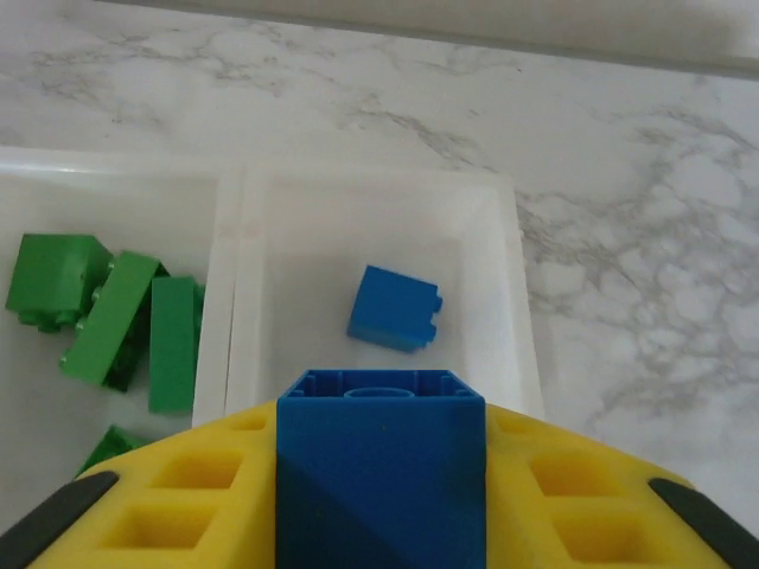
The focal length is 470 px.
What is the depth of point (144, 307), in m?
0.221
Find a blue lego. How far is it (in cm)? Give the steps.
Location: (381, 449)
Endpoints: (276, 469), (484, 469)
Span in pixels = 484 - 276 = 208 px
Real span ~ 3.1 cm
Depth = focal length * real span / span in pixels = 470 * 3.1 / 208 = 7.0 cm
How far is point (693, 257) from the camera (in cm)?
30.9
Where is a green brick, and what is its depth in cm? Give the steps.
Location: (178, 295)
Endpoints: (173, 412), (177, 277)
Span in pixels = sqrt((177 - 173)**2 + (412 - 277)**2) = 135 px
Real span ~ 6.3 cm
Depth = focal length * real span / span in pixels = 470 * 6.3 / 135 = 21.9 cm
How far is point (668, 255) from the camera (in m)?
0.307
